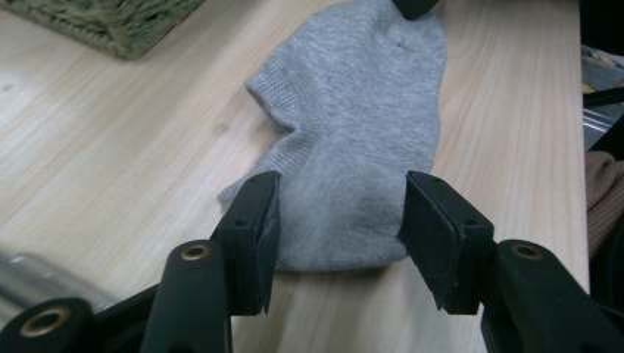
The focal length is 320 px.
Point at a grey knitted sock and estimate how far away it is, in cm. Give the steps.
Pixel: (343, 87)
Endpoints: (267, 117), (432, 158)
Apparent size = sqrt((432 - 267)**2 + (158 - 117)**2) = 170 px
Physical size ~ 6.3 cm
Depth = focal length * physical size / apparent size = 320 * 6.3 / 170 = 11.9 cm
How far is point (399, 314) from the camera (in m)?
0.104
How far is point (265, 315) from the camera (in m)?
0.098
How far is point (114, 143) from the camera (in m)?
0.119
